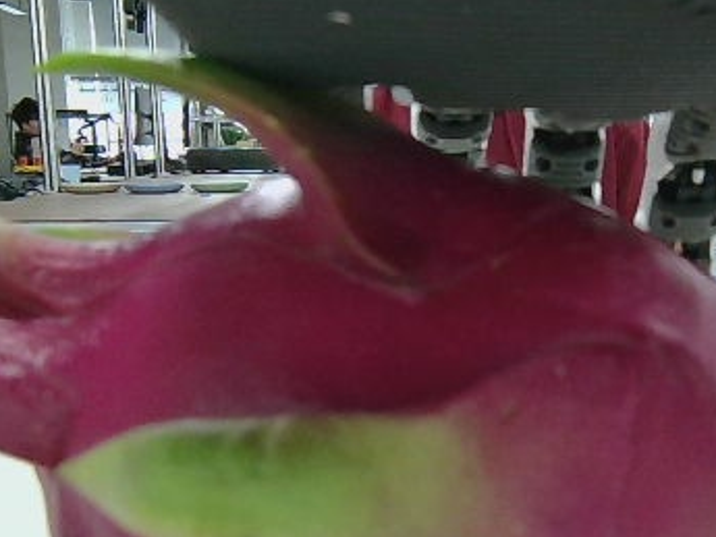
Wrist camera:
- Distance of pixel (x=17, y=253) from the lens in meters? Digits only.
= 0.105
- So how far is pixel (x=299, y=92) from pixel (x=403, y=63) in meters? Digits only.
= 0.013
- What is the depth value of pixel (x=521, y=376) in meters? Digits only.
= 0.094
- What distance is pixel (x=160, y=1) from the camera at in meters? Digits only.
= 0.094
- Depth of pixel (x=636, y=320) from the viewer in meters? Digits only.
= 0.097
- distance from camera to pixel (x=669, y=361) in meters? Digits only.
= 0.096
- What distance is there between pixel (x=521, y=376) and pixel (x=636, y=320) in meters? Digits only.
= 0.014
